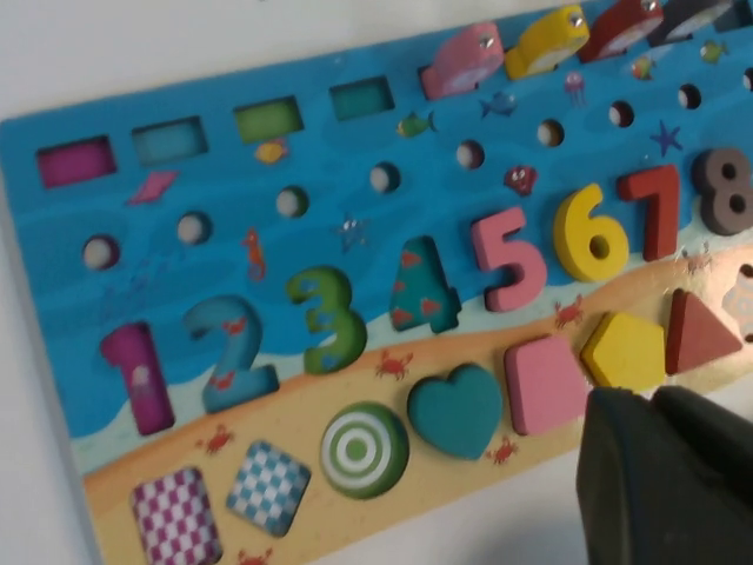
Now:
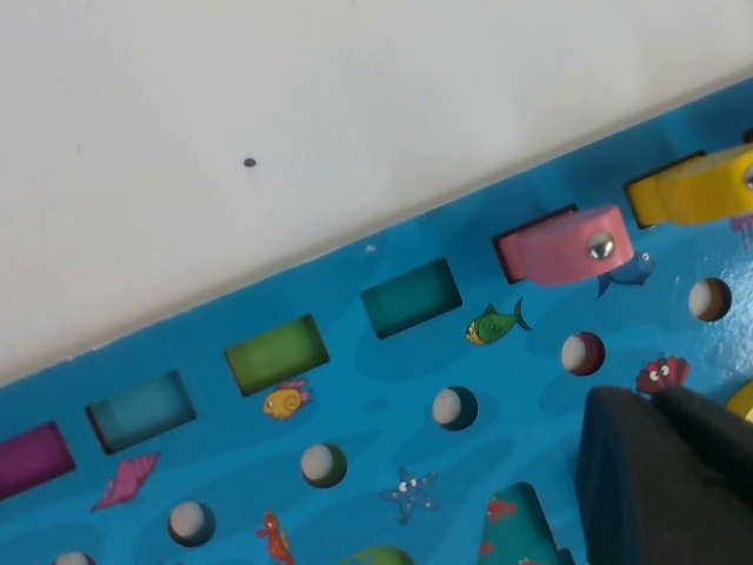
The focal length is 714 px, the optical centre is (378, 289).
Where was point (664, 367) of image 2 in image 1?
[522, 171]
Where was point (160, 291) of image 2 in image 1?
[186, 72]
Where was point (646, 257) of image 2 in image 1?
[511, 98]
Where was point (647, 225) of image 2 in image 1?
[513, 78]
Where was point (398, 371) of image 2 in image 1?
[349, 145]
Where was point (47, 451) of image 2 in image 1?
[96, 159]
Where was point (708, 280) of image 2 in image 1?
[550, 122]
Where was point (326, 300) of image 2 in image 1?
[304, 89]
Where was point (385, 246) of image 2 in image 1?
[347, 61]
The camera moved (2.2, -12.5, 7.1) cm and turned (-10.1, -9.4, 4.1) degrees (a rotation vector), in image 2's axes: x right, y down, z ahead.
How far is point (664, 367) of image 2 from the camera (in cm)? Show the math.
Match in image 1: (522, 171)
Lens distortion: small
Without the rotation = (522, 171) rotated by (10.1, 9.4, -4.1) degrees = (645, 11)
Shift in y = 11 − 367 = -356 px
Pixels from centre = 11 − 289 = -278 px
Depth = (focal length × move down − pixels from centre × move ahead) ÷ shift = (714 × (-12.5) − (-278) × 7.1) ÷ (-356) = (-8925 − (-1973.8)) ÷ (-356) = -6951.2 ÷ (-356) = 19.5 cm
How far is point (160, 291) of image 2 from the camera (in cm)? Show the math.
Match in image 1: (186, 72)
Lens distortion: small
Without the rotation = (186, 72) rotated by (10.1, 9.4, -4.1) degrees = (279, -54)
Shift in y = -54 − 291 = -345 px
Pixels from centre = -54 − 289 = -343 px
Depth = (focal length × move down − pixels from centre × move ahead) ÷ shift = (714 × (-12.5) − (-343) × 7.1) ÷ (-345) = (-8925 − (-2435.3)) ÷ (-345) = -6489.7 ÷ (-345) = 18.8 cm
